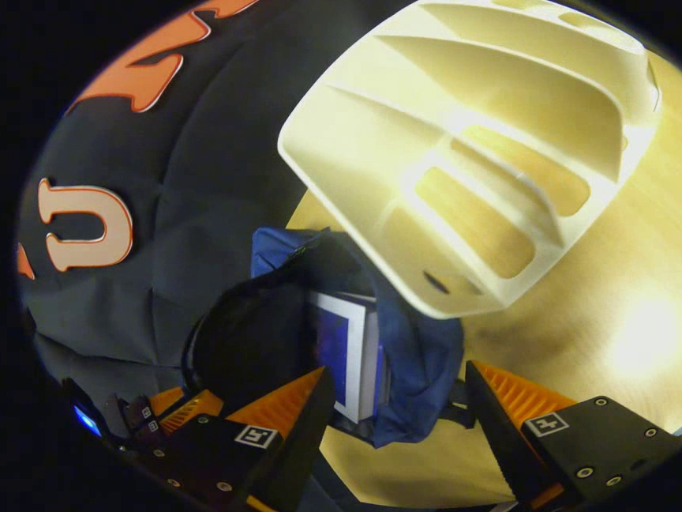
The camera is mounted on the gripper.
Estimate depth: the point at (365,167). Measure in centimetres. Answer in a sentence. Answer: The estimated depth of the point at (365,167) from the camera is 24.9 cm.
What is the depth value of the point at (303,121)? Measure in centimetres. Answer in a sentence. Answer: The point at (303,121) sits 19.7 cm from the camera.
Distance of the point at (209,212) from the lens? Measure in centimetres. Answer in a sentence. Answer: The distance from the camera to the point at (209,212) is 45.4 cm.
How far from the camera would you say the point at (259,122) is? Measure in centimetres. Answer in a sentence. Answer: The point at (259,122) appears at a camera distance of 36.3 cm.
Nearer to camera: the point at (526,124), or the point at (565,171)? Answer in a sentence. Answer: In the depth comparison of the point at (526,124) and the point at (565,171), the closer one is the point at (565,171).
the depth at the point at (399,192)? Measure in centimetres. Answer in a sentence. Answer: The distance between the lens and the point at (399,192) is 28.0 cm.
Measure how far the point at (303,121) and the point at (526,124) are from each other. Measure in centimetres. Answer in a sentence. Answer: The distance separating the point at (303,121) and the point at (526,124) is roughly 22.6 cm.
